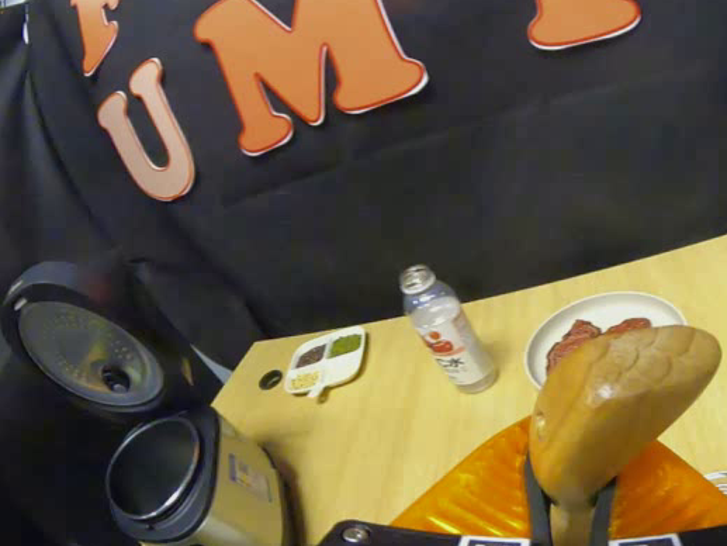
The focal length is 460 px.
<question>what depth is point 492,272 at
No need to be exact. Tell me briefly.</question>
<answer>Roughly 742 mm.</answer>
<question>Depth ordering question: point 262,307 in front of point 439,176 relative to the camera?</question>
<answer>No</answer>
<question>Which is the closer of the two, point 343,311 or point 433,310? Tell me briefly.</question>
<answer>Should be point 433,310.</answer>
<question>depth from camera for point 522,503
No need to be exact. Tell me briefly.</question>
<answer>Estimated at 92 mm.</answer>
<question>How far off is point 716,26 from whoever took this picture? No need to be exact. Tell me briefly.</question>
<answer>Somewhere near 384 mm.</answer>
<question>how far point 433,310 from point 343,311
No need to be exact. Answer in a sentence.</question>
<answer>I get 432 mm.</answer>
